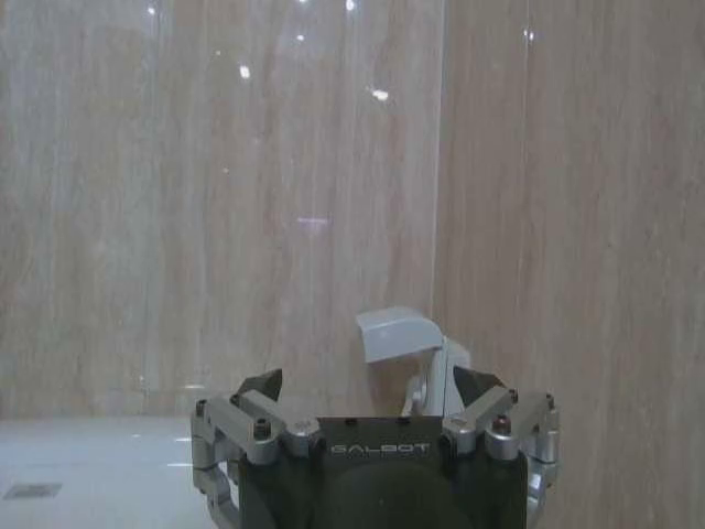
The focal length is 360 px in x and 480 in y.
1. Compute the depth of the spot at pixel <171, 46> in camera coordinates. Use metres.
0.572m.
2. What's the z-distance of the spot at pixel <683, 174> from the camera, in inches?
9.1in.
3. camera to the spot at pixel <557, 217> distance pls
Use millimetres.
346mm.
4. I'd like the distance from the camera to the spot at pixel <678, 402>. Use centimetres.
23.2cm.
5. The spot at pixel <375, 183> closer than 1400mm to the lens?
Yes.
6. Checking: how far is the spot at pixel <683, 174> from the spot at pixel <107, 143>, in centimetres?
69.4cm.
